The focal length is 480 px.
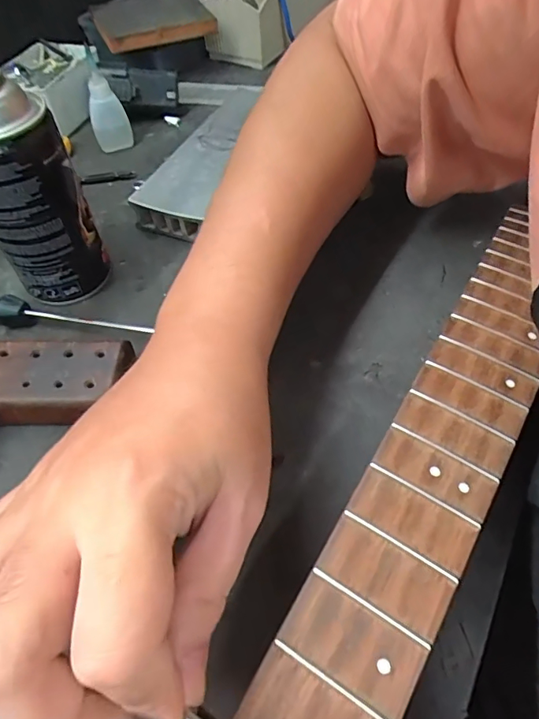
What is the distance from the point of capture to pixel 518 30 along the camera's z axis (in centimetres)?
22.0

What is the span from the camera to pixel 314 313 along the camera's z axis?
1.073ft

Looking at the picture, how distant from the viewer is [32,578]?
0.452 ft

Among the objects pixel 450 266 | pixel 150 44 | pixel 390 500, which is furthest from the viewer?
pixel 150 44

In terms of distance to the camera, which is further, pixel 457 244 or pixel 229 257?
pixel 457 244

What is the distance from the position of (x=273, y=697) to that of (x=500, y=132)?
296 millimetres

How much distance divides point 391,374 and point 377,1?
0.214 metres

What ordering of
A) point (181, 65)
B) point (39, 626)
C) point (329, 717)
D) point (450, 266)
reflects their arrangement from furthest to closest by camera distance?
point (181, 65)
point (450, 266)
point (329, 717)
point (39, 626)

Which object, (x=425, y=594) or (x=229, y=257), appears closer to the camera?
(x=425, y=594)

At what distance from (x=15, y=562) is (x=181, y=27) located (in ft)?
1.789

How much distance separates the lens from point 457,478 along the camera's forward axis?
223 millimetres

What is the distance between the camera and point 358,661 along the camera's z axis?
0.587 feet

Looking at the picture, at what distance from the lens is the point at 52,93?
0.466 meters

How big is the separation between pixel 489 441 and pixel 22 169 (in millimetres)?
290

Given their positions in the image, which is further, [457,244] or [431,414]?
[457,244]

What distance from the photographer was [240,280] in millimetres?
232

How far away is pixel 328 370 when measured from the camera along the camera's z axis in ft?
0.994

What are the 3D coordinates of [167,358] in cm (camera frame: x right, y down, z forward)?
(-4.3, 0.0, 20.3)

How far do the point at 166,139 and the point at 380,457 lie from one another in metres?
0.408

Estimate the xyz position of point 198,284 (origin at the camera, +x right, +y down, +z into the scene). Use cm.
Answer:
(-3.5, -3.7, 23.3)

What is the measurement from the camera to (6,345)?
0.297m

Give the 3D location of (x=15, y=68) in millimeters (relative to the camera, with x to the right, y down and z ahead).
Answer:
(-250, -287, 473)

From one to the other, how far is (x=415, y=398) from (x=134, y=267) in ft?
0.783
